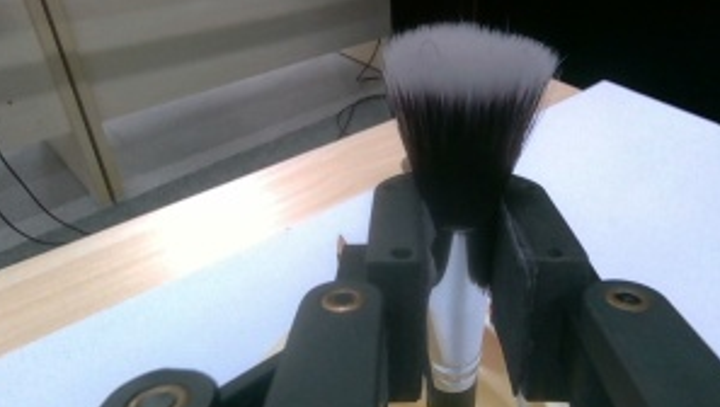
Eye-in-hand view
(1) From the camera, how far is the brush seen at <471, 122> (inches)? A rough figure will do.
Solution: 3 in.
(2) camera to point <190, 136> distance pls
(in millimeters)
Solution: The camera is 1665 mm from point <190, 136>.
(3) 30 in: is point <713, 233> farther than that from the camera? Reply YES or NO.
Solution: NO.
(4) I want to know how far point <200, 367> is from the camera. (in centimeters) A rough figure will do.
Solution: The camera is 27 cm from point <200, 367>.
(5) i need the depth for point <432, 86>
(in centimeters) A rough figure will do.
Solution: Approximately 8 cm.
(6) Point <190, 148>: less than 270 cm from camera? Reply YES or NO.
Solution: YES.
